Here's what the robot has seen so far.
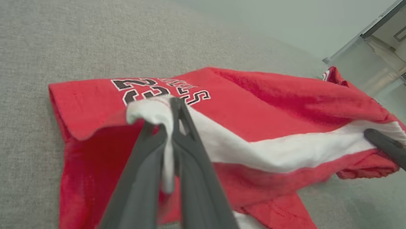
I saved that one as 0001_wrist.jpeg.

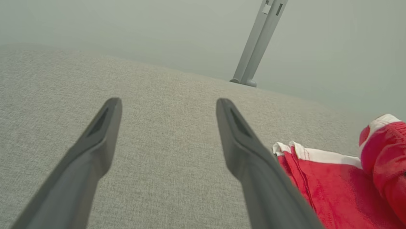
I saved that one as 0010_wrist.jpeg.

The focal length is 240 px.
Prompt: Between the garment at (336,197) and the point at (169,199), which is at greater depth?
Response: The garment at (336,197)

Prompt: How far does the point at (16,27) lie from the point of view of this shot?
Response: 0.643 metres

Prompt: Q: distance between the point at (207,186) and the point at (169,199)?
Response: 0.043 metres

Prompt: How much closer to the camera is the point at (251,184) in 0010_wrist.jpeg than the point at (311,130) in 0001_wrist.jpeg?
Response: 0.154 metres

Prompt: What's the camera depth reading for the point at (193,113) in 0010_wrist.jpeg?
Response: 0.339 metres

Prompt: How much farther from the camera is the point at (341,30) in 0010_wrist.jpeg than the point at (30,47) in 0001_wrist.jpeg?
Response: 0.612 metres

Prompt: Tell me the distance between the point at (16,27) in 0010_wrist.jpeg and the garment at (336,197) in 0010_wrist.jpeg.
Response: 0.901 metres

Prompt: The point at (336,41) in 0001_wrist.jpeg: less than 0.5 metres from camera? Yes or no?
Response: No

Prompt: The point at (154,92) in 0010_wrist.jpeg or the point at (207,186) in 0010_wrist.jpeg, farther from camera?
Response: The point at (154,92) in 0010_wrist.jpeg

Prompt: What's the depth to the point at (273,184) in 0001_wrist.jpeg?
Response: 0.176 metres

